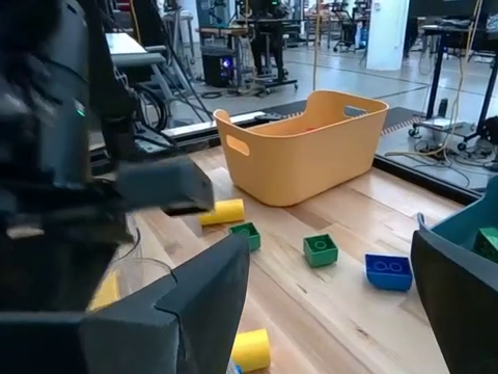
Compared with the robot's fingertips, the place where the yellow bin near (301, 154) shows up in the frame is higher.
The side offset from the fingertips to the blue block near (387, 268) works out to 3.3 inches right.
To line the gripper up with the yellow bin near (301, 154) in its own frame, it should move 0.2 inches left and 2.5 inches down.
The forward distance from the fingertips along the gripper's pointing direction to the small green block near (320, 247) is 9.5 inches.
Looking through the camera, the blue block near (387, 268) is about 14.0 inches away.
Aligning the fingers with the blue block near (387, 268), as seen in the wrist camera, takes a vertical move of 5.9 inches down.
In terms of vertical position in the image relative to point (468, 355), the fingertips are further up.
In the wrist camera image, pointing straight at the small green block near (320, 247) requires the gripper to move down.
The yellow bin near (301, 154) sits 18.3 inches from the camera.
